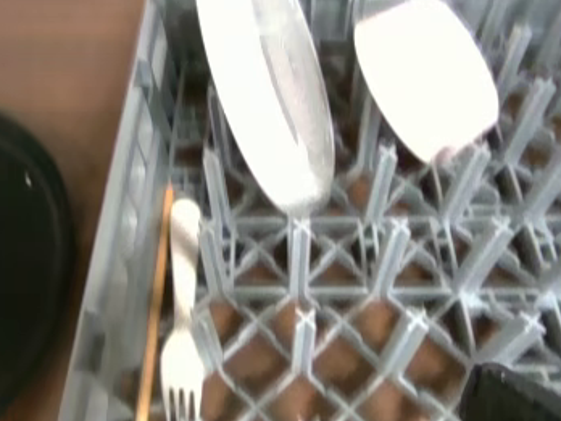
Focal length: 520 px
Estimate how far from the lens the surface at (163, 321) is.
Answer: 34 cm.
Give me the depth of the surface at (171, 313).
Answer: 35 cm.
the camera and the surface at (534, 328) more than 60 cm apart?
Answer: No.
